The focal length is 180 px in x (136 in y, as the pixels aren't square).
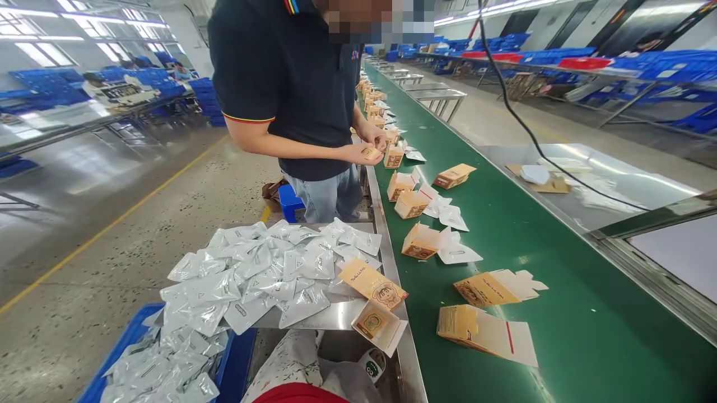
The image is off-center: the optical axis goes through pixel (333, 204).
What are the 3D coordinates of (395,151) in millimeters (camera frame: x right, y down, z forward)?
(303, -344, 870)

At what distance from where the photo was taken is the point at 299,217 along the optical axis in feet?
5.518

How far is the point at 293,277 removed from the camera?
477 mm

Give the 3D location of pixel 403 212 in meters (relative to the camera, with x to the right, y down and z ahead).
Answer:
(0.259, 0.039, 0.654)

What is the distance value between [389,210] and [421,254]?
28.2 cm

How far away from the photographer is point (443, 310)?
1.407 ft

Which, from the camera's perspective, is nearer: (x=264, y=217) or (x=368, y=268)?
(x=368, y=268)

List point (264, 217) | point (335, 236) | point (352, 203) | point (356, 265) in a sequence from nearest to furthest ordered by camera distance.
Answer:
point (356, 265)
point (335, 236)
point (352, 203)
point (264, 217)

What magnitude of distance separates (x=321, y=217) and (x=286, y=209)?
38.1cm

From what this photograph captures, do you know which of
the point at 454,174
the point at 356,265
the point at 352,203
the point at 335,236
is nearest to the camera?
the point at 356,265

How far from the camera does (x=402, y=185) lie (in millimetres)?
662

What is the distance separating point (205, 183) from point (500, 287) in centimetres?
284.5

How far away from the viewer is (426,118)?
1.433 metres

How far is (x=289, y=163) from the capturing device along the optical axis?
65.2cm

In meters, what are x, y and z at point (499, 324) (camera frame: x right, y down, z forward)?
(0.315, 0.303, 0.336)

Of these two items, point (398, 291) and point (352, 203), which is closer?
point (398, 291)

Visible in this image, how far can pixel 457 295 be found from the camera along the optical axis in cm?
50.6

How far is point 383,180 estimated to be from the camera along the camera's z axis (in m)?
1.031

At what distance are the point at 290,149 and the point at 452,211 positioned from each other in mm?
654

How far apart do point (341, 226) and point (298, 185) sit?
286 mm

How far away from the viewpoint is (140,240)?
1725 mm

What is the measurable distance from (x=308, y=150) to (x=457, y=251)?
60.5 cm

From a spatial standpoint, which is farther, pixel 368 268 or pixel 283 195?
pixel 283 195
